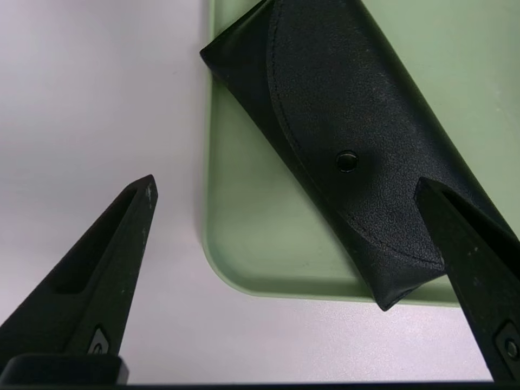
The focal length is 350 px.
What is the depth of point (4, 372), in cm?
5.5
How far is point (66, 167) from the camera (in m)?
0.199
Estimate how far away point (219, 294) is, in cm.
20.8
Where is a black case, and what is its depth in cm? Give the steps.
Position in the image: (304, 61)
Opposite edges: (296, 177), (420, 94)
Span in pixels = √((420 − 296)² + (177 − 94)²) = 149 px
True span ≈ 6.6 cm
Depth = focal length × true span / span in pixels = 350 × 6.6 / 149 = 15.5 cm
